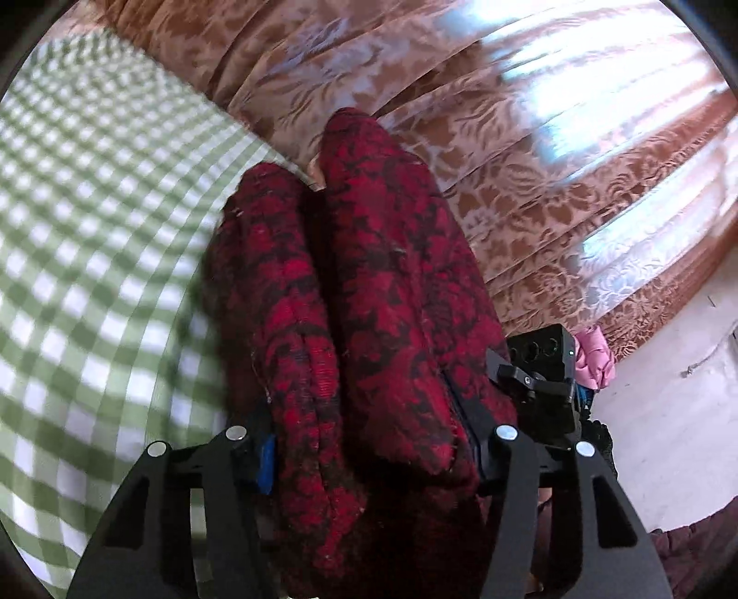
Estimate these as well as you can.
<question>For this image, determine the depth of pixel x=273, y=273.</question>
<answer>3.9 inches.</answer>
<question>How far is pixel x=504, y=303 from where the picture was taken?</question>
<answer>30.4 inches.</answer>
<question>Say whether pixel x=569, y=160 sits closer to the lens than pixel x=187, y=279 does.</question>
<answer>No.</answer>
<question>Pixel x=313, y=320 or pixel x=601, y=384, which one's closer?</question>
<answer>Pixel x=313, y=320.</answer>
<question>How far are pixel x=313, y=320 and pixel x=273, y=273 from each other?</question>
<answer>0.9 inches.</answer>
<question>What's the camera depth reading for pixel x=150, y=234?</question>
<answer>5.9 inches.</answer>
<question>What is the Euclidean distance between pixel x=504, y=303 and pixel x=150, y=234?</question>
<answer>32.9 inches.</answer>
